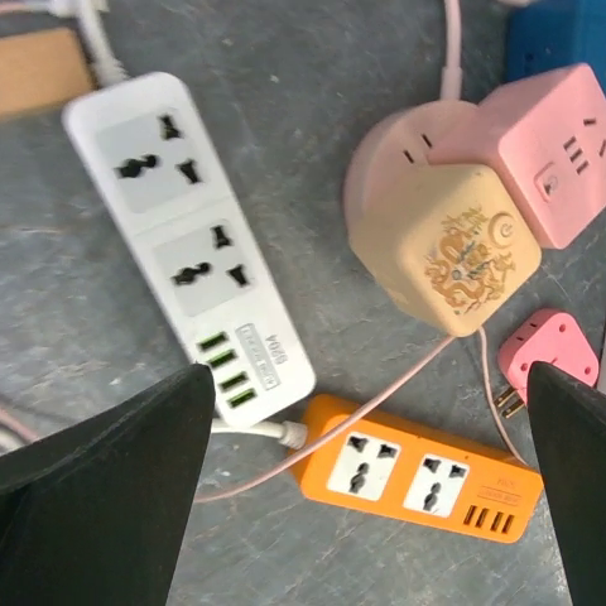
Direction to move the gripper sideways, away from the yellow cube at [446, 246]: left.
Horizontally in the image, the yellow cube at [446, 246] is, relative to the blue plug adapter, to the left.
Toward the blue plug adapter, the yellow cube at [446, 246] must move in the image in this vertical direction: up.
